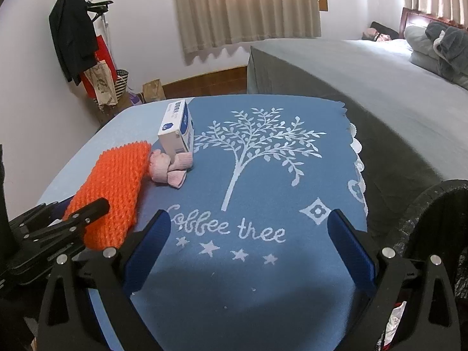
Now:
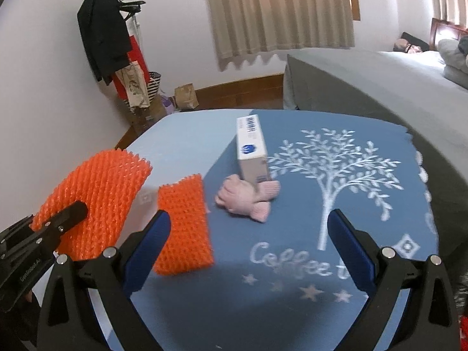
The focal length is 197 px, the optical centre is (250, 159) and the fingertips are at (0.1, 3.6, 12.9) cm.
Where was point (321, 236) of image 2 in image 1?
[225, 199]
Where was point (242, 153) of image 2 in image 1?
[161, 130]
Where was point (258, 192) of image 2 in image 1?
[173, 162]
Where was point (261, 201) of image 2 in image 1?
[176, 169]
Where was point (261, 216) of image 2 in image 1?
[176, 182]
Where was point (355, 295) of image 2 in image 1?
[251, 255]
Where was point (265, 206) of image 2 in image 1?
[180, 174]
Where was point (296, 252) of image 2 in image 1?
[201, 212]
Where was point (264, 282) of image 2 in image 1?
[172, 238]
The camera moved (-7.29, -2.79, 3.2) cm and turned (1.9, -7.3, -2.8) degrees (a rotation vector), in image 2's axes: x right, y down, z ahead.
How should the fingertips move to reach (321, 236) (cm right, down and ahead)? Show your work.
Match in image 1: (225, 199)
Lens distortion: too large to triangulate
Estimated depth ≈ 17.6 cm
Right of the camera ≈ 7.1 cm
Down from the camera ≈ 7.7 cm
From the fingertips = (right, down, depth) - fingertips = (7.1, 7.7, 17.6) - (0.1, 3.6, 12.9) = (7.0, 4.1, 4.7) cm
Would closing now pinch that exact spot? no
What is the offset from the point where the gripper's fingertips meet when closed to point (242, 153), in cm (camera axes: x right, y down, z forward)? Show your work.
Match in image 1: (161, 130)
Lens distortion: too large to triangulate
Estimated depth ≈ 21.6 cm
Right of the camera = (x - centre x) · depth / focal length = (242 - 250) · 21.6 / 197 = -0.9 cm
Down from the camera = (y - centre y) · depth / focal length = (153 - 159) · 21.6 / 197 = -0.7 cm
From the fingertips = (right, down, depth) - fingertips = (-0.9, -0.7, 21.6) - (0.1, 3.6, 12.9) = (-1.0, -4.3, 8.7) cm
Would closing now pinch that exact spot? no
